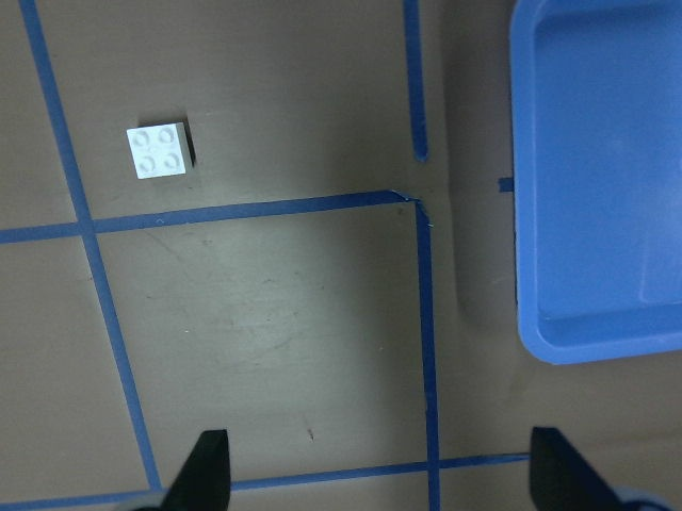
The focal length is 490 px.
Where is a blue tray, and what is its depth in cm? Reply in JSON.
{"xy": [598, 63], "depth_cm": 33.0}
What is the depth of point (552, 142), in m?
0.346
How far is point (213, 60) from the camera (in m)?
0.323
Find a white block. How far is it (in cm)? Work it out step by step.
Position in the image: (160, 148)
Endpoints: (133, 154), (188, 147)
Size in pixels = sqrt((188 - 133)^2 + (154 - 147)^2) = 55 px
True size: about 3.5 cm
Depth = focal length * true size / size in pixels = 490 * 3.5 / 55 = 31.2 cm
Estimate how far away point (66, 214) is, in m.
0.350
